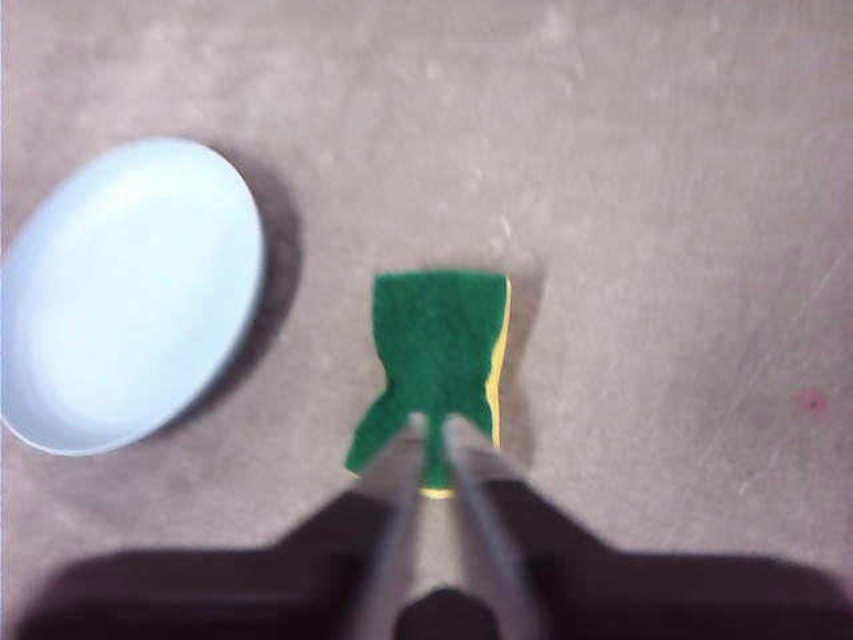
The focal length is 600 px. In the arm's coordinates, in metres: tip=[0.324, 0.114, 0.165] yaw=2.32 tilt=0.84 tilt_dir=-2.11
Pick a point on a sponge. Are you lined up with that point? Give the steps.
Sponge: at (433, 362)
Going straight down, the gripper lands at: (534, 515)
Gap right in the picture: about -0.038 m
Gap up in the picture: about 0.064 m
Picture right, in the arm's axes = (cos(yaw), sin(yaw)) = (cos(2.32), sin(2.32)) = (-0.681, 0.732)
Picture up, in the arm's axes = (-sin(yaw), cos(yaw)) = (-0.732, -0.681)
Move = gap right * picture right + gap up * picture up = -0.038 * (-0.681, 0.732) + 0.064 * (-0.732, -0.681) = (-0.021, -0.071) m
Goal = tip + move = (0.324, 0.114) + (-0.021, -0.071) = (0.303, 0.043) m
Length of the move = sqrt((-0.021)^2 + (-0.071)^2) = 0.074 m
Lined up (within 0.02 m)? 0.074 >= 0.02, so no
